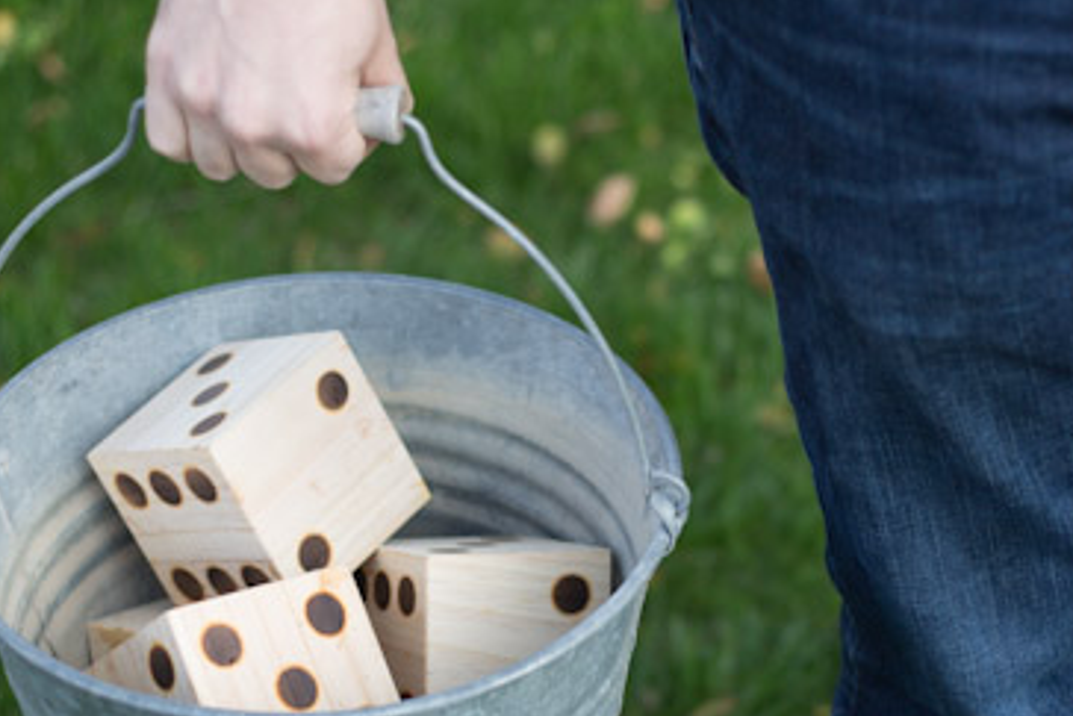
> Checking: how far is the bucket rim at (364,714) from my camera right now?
109.1 centimetres.
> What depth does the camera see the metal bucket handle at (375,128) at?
111.5 centimetres.
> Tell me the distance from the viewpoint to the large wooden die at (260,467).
123.6 centimetres.
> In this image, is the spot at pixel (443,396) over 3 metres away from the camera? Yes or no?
No.
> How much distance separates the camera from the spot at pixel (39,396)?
125.5 centimetres.
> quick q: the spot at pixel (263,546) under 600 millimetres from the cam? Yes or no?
No.
